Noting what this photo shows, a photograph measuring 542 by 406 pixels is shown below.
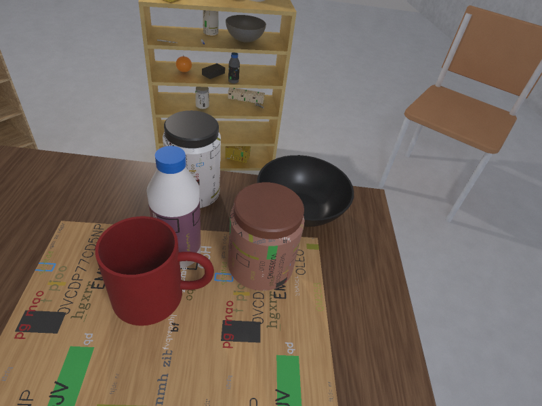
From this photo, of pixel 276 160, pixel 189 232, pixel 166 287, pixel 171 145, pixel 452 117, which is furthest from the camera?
pixel 452 117

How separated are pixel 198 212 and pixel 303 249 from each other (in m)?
0.157

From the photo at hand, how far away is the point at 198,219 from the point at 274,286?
0.391ft

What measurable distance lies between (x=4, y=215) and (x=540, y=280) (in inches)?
79.88

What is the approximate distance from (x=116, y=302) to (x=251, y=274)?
14.5cm

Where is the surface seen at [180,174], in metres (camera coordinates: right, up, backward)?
(-0.093, 0.029, -0.400)

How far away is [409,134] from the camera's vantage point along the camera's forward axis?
8.304ft

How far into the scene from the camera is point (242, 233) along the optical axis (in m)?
0.410

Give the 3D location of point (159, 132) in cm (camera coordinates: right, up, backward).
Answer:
(-55.8, 35.1, -194.3)

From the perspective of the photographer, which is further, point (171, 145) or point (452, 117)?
point (452, 117)

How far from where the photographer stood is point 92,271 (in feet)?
1.520

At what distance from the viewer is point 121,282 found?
36.6 cm

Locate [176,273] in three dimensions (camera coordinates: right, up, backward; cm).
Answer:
(-9.9, -7.3, -40.5)

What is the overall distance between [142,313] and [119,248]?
0.076 metres

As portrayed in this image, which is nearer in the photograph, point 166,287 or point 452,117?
point 166,287

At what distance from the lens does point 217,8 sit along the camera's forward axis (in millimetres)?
1503

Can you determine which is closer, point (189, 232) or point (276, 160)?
point (189, 232)

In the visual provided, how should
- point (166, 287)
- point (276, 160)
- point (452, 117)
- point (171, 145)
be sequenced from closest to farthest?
point (166, 287), point (171, 145), point (276, 160), point (452, 117)

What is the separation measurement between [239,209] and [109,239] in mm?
138

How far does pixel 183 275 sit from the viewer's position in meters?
0.474

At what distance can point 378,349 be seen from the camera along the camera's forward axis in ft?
1.421

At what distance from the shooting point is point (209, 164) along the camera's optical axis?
508mm

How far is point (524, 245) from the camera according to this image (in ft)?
6.257
